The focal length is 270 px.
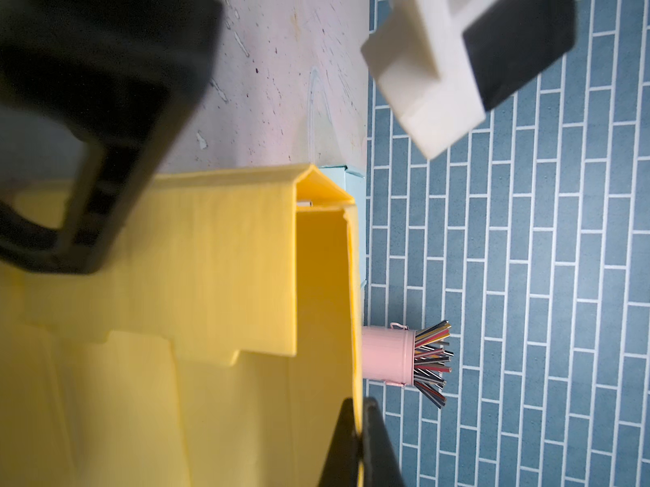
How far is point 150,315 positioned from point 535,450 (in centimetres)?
75.9

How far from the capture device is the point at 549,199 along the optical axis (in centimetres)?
49.7

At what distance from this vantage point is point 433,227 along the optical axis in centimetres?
58.1

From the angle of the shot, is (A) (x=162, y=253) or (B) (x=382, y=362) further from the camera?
(B) (x=382, y=362)

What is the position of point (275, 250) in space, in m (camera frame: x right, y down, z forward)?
(-0.010, 0.002, 0.062)

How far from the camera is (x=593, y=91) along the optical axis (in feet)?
1.541

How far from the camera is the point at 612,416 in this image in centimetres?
46.0

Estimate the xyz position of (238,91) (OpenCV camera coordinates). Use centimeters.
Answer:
(-5.9, -9.9, 20.4)

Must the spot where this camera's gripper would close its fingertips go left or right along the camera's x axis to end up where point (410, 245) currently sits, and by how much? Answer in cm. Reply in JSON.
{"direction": "right", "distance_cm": 18.6}

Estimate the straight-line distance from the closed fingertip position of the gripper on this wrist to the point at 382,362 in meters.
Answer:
0.415

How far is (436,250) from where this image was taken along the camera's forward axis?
0.579 meters

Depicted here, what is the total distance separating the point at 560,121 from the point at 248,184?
0.671 metres

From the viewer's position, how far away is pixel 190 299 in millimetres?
70

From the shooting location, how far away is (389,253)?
617 mm

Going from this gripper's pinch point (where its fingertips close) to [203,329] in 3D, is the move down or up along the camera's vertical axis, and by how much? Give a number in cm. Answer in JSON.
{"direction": "up", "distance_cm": 3.4}

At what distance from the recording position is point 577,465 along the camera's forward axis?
19.05 inches

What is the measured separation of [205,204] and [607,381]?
2.447ft

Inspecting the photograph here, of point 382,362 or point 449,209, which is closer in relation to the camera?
point 382,362

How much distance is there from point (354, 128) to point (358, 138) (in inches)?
1.12

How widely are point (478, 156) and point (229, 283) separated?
615 mm

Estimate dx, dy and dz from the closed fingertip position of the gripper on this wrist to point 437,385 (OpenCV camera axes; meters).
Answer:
(0.179, 0.167, 0.340)

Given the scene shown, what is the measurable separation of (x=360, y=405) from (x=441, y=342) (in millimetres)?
480

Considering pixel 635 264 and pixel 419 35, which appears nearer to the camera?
pixel 419 35

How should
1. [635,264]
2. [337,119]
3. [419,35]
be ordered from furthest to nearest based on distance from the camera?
1. [635,264]
2. [337,119]
3. [419,35]

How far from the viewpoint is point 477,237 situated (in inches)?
21.51

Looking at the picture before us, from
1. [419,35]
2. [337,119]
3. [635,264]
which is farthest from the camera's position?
[635,264]

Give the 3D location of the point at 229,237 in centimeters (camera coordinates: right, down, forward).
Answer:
(-2.1, -0.1, 6.5)
